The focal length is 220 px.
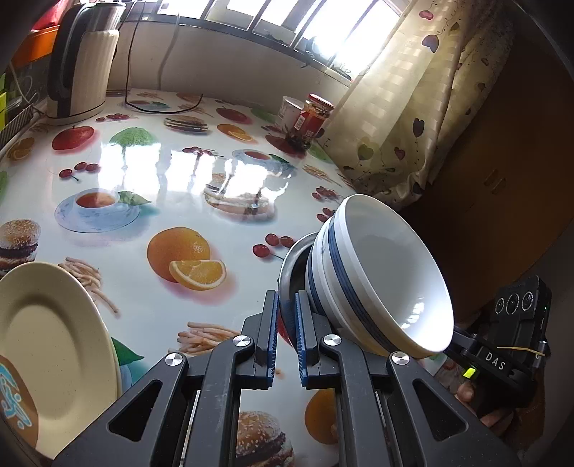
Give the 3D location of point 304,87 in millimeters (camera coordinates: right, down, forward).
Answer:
(60, -489, 576)

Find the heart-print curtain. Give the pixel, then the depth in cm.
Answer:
(394, 107), 49.4 cm

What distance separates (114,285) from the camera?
0.14 meters

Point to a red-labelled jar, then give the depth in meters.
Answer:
(312,118), 0.434 meters

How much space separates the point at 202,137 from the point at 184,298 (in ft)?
0.98

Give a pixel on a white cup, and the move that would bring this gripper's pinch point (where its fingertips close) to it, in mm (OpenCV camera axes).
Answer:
(288, 110), offset (8, -360, 353)

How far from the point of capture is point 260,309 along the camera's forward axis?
7.97 inches

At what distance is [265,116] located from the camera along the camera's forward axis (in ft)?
1.89

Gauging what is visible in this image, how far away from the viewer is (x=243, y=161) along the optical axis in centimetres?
35.2

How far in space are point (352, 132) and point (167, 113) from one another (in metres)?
0.51

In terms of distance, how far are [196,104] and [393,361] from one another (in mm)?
573

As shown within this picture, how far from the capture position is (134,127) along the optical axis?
27.7 cm

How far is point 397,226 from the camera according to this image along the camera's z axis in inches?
6.35

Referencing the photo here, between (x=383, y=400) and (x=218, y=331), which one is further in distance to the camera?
(x=218, y=331)

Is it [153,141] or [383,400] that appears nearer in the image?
[383,400]

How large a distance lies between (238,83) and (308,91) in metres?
0.23

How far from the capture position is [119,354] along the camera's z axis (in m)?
0.12

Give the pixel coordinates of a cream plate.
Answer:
(53, 341)

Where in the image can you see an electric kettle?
(83, 61)

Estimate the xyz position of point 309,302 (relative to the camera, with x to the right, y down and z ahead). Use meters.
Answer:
(0.012, 0.031, 0.107)

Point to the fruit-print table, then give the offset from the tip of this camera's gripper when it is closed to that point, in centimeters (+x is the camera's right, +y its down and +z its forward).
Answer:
(151, 301), offset (-11.2, 1.6, 2.5)

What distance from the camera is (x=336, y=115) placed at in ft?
1.95
